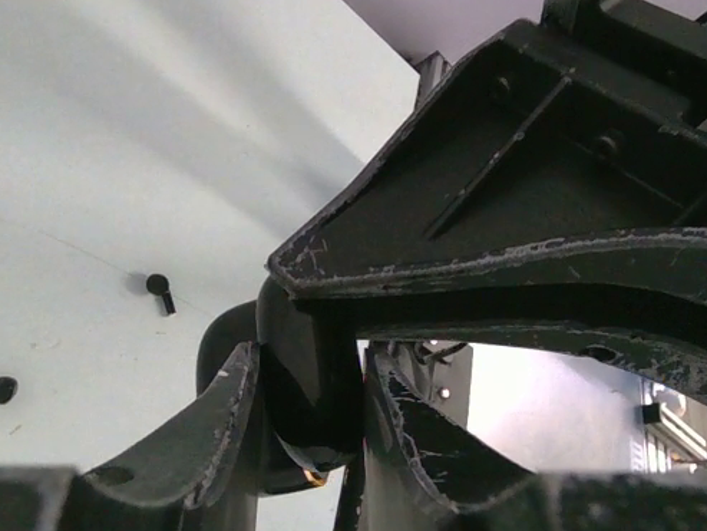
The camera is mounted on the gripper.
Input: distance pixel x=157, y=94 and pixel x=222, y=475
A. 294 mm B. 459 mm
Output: B
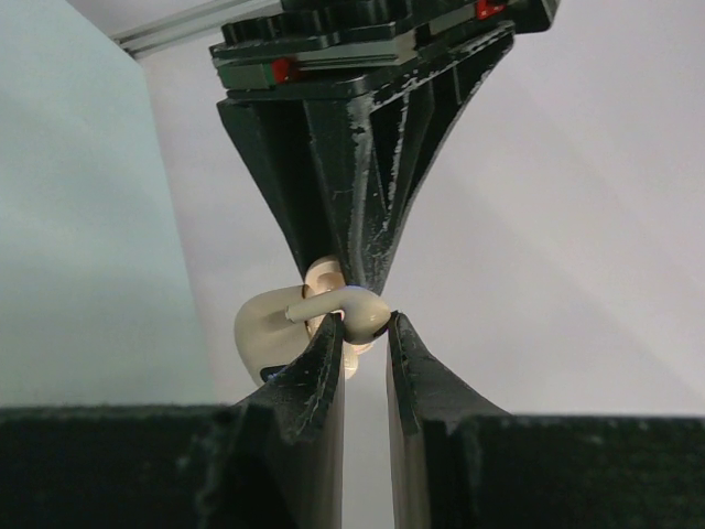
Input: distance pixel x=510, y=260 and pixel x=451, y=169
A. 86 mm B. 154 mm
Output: B
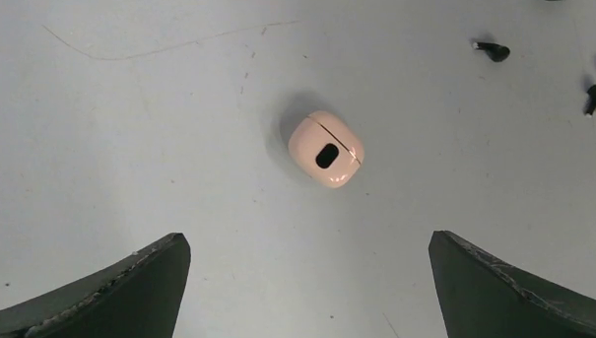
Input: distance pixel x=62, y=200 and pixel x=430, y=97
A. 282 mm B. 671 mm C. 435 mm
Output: A
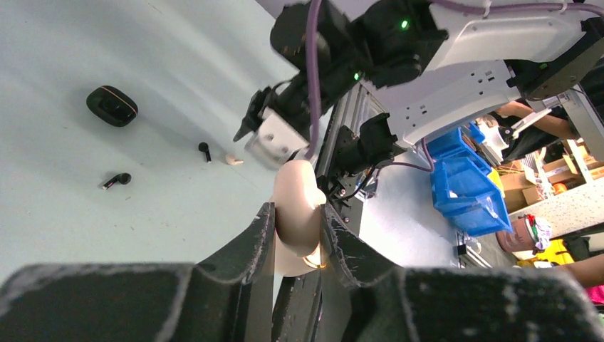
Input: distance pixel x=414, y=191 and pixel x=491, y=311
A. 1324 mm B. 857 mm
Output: B
